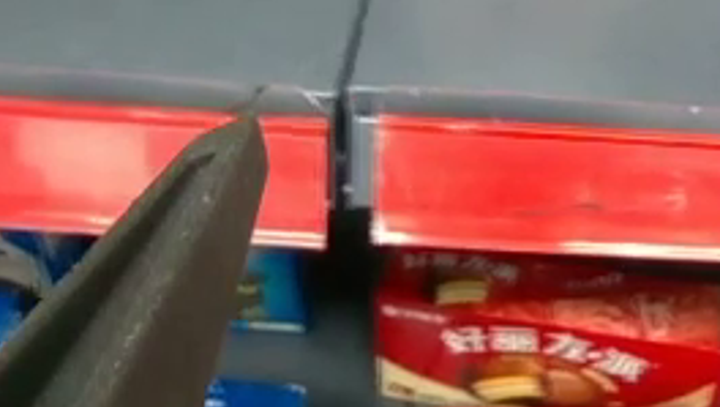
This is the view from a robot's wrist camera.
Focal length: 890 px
The camera is separated from point <197, 113> by 25.8cm.
The camera is separated from point <568, 187> by 24.6cm.
The camera is separated from point <325, 263> by 70.9cm.
The camera is separated from point <653, 334> by 52.4cm.
The camera is separated from point <83, 402> by 8.2cm.
